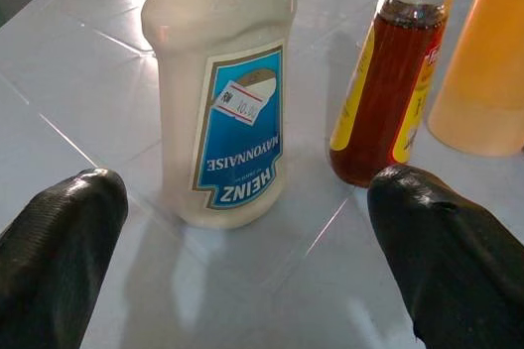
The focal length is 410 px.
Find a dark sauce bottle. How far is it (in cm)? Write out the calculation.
Pixel: (389, 79)
Edge pixels: (364, 40), (435, 63)
Span in the image = √((435 - 364)² + (63 - 40)²) = 75 px
Physical span ≈ 3.1 cm
Depth = focal length × physical span / span in the image = 410 × 3.1 / 75 = 16.9 cm
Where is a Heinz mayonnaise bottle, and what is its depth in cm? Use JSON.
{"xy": [222, 79], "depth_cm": 13.6}
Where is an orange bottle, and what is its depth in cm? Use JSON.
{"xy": [491, 40], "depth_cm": 20.4}
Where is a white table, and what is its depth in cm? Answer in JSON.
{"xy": [22, 98], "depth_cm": 30.7}
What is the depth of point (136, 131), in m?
0.26
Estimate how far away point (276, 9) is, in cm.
13.7
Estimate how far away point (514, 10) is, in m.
0.19
